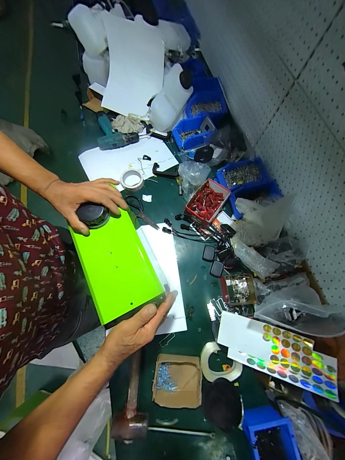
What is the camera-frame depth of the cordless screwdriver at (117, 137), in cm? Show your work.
Edges: (97, 140), (139, 140)
Physical size parallel to the image plane ≈ 20.0 cm
Size in pixels = 139 − 97 = 42 px
Focal length ≈ 170 px
Depth = focal length × physical size / size in pixels = 170 × 20.0 / 42 = 81.0 cm
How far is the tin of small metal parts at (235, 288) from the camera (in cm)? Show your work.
Edges: (221, 290), (255, 290)
Physical size parallel to the image plane ≈ 11.9 cm
Size in pixels = 255 − 221 = 34 px
Depth = focal length × physical size / size in pixels = 170 × 11.9 / 34 = 59.5 cm
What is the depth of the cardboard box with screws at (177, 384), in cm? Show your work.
Edges: (177, 355), (177, 408)
Physical size parallel to the image plane ≈ 16.0 cm
Size in pixels = 408 − 355 = 53 px
Depth = focal length × physical size / size in pixels = 170 × 16.0 / 53 = 51.3 cm
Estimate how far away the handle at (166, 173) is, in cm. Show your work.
Edges: (152, 168), (178, 178)
Physical size parallel to the image plane ≈ 12.4 cm
Size in pixels = √((178 − 152)² + (178 − 168)²) = 28 px
Depth = focal length × physical size / size in pixels = 170 × 12.4 / 28 = 75.3 cm
